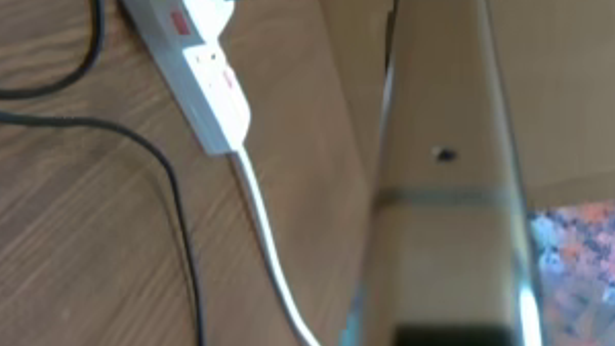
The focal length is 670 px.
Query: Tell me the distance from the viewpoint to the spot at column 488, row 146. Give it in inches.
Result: 3
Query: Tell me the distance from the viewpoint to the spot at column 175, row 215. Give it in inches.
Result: 20
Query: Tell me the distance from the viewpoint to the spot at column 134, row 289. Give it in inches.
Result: 18
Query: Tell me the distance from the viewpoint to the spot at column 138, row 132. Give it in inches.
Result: 19
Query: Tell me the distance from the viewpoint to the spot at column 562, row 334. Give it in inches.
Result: 41
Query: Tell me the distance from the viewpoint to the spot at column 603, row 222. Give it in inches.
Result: 37
